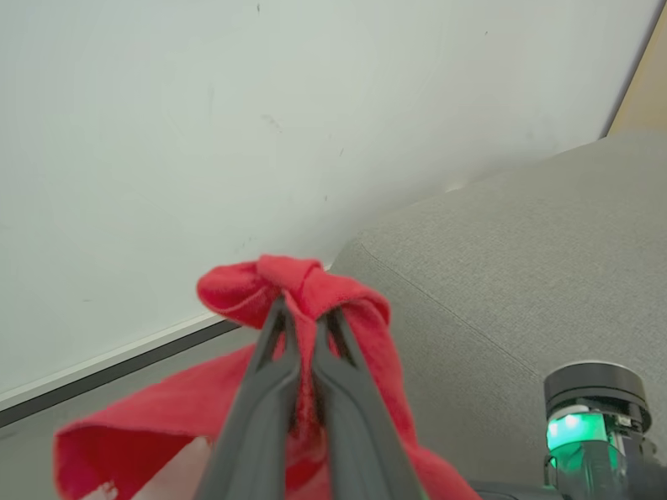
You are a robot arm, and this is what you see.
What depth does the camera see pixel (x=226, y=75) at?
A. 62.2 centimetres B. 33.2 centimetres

A

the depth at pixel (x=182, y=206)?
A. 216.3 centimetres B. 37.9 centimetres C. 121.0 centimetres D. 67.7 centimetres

D

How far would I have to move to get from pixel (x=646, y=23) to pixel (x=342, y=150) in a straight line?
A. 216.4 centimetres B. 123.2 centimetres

B

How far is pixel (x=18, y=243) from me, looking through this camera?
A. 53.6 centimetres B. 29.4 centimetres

A

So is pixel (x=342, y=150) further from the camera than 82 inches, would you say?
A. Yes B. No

B

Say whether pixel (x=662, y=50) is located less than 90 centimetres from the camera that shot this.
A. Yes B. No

B

